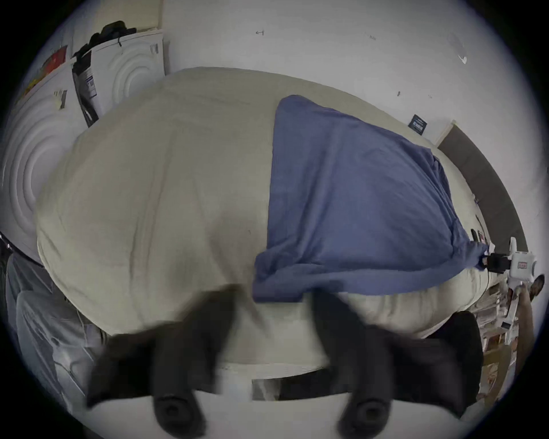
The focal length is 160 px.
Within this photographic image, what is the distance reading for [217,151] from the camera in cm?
21.9

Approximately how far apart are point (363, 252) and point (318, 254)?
0.062m

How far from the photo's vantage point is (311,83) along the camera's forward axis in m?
0.658

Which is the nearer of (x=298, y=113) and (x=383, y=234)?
(x=383, y=234)

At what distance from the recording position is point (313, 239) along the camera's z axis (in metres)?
0.171

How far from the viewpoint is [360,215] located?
20.4cm

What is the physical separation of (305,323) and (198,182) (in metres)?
0.201

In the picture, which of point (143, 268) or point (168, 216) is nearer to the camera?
point (143, 268)

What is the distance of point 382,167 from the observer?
0.277m

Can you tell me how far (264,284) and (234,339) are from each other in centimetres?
6.0

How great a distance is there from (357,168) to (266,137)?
17.0cm

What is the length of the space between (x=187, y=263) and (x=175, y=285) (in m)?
0.026

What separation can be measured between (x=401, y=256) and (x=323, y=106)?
47.6 centimetres

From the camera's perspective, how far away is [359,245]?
7.05 inches

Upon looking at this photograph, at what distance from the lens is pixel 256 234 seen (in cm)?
16.9

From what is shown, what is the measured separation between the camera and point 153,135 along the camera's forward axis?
222 mm

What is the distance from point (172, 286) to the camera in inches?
4.98

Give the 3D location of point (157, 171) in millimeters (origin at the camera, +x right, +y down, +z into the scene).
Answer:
(-167, -70, 185)

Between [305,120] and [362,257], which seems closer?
[362,257]

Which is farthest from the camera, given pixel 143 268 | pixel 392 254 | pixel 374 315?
pixel 392 254

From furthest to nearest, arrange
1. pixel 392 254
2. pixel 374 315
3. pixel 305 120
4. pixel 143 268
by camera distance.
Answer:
1. pixel 305 120
2. pixel 392 254
3. pixel 374 315
4. pixel 143 268

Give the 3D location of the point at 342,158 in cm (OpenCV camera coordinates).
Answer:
(12.2, -11.2, 26.2)

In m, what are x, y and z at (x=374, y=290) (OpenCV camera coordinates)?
(0.116, 0.082, 0.155)
